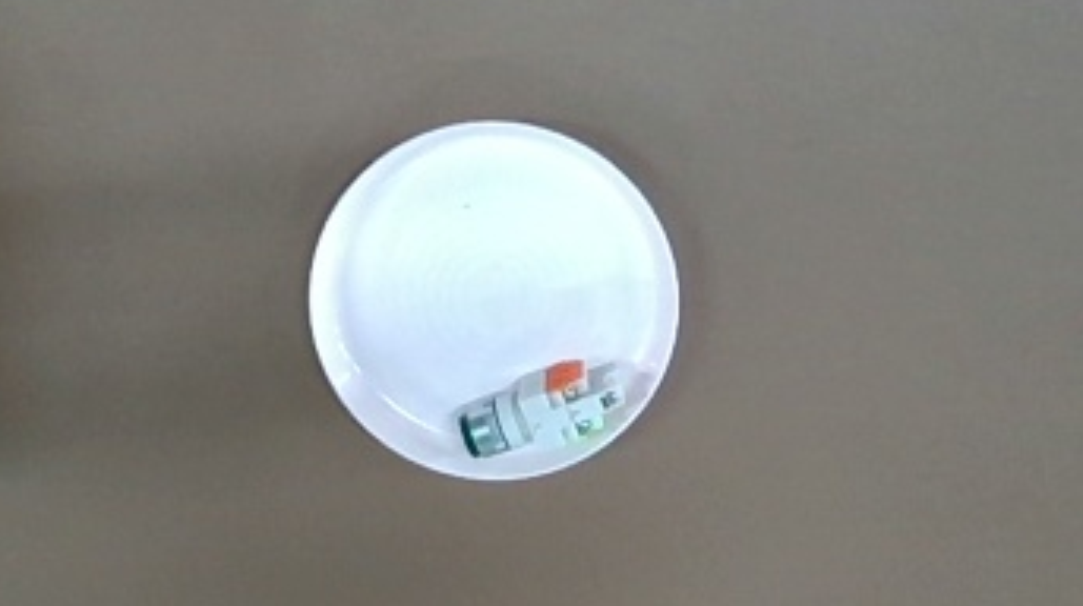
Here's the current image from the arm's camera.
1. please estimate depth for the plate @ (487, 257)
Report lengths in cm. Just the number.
62.1
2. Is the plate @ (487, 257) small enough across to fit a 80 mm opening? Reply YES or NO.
NO
